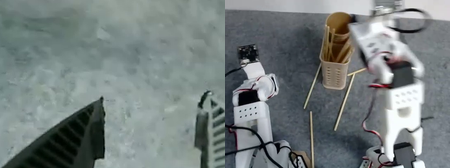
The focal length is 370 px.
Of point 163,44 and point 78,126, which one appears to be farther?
point 163,44

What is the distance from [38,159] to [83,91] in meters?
0.113

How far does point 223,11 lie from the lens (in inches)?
8.28

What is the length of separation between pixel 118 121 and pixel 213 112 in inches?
3.85

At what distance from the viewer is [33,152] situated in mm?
104

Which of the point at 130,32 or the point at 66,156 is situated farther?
the point at 130,32

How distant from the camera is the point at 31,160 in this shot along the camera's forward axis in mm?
101

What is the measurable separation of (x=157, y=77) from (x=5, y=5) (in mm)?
102

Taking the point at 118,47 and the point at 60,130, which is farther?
the point at 118,47

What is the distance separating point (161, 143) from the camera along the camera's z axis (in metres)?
0.206

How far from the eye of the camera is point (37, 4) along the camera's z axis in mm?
223

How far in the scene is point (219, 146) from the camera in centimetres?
10.1

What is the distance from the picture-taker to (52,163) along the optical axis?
102 millimetres

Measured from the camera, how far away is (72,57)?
217 millimetres

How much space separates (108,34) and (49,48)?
0.036 metres

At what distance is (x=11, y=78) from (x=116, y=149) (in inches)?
2.91

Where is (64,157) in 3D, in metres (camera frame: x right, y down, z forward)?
(-0.013, 0.021, 0.106)

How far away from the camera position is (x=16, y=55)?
0.220 meters

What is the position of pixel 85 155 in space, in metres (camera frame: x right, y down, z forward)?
(-0.008, 0.022, 0.114)

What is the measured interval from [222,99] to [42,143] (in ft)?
0.415

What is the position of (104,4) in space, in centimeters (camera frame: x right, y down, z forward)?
(-0.5, -4.8, 21.8)
